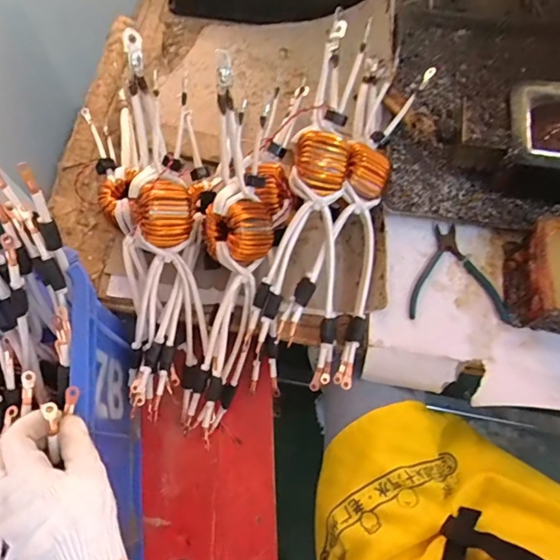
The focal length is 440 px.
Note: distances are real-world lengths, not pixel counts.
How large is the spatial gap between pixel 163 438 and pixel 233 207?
0.318 m

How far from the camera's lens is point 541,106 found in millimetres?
645

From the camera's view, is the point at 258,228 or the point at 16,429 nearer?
the point at 16,429

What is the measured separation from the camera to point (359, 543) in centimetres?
47.6

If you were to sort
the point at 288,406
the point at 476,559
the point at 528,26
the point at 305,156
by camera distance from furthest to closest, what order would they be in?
the point at 288,406
the point at 528,26
the point at 305,156
the point at 476,559

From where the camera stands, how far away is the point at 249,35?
783 millimetres

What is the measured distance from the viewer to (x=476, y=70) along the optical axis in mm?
730

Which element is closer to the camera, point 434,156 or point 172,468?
point 172,468

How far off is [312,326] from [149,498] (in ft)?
1.013

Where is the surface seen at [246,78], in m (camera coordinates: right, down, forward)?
(-0.057, -0.341, 0.762)

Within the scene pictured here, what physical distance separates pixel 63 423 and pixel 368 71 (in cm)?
61.5

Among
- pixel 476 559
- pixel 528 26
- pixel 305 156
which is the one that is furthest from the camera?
pixel 528 26

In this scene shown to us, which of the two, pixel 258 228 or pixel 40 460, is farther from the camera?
pixel 258 228

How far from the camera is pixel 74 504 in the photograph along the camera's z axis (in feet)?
1.079

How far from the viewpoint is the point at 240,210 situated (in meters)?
0.515

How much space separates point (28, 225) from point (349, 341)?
381 millimetres

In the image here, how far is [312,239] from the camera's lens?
25.42 inches

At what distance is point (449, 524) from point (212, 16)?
85.4 cm

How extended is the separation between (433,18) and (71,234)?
720 millimetres

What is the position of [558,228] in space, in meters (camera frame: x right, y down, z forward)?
(0.358, -0.066, 0.575)

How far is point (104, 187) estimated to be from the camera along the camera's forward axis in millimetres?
610

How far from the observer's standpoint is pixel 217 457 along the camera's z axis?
0.572 meters

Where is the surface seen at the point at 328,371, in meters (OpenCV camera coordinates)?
(0.064, 0.121, 0.577)
